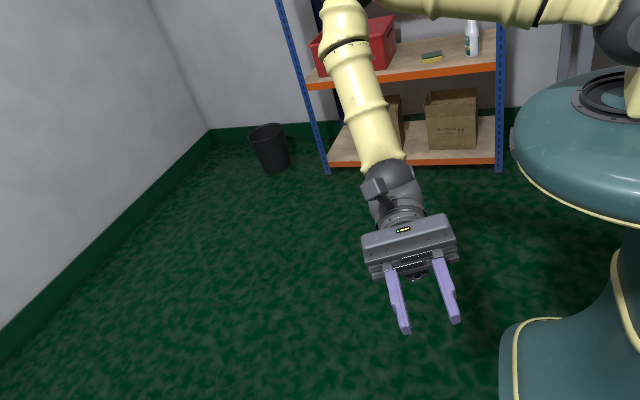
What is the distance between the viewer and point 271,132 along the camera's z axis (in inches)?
104.79

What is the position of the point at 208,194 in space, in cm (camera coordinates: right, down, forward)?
(-74.8, -3.7, 263.0)

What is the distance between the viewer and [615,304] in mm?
778

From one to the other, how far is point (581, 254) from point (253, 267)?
142.4 cm

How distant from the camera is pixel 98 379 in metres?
1.651

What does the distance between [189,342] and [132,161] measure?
134.8cm

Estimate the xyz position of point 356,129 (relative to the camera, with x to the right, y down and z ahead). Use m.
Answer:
(0.053, -0.103, 0.574)

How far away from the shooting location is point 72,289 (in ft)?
7.054

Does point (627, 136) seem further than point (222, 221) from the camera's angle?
No

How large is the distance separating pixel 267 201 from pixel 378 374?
4.244 ft

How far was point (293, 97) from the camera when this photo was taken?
2.714 meters

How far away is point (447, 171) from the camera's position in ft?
7.114

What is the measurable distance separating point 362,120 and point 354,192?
167.5 centimetres

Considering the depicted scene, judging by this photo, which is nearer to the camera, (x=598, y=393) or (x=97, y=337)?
(x=598, y=393)

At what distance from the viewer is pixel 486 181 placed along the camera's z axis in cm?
202.0

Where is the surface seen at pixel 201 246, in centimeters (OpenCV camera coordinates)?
(-66.4, 26.1, 219.7)

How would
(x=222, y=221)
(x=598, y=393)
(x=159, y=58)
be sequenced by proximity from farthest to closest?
(x=159, y=58) > (x=222, y=221) > (x=598, y=393)

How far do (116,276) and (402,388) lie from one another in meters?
1.666

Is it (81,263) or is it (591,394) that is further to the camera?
(81,263)

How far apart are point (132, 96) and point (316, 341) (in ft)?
6.394

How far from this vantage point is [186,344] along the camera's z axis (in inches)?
66.13

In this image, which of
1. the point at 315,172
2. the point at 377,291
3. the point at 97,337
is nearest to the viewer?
the point at 377,291

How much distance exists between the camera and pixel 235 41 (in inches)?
101.82
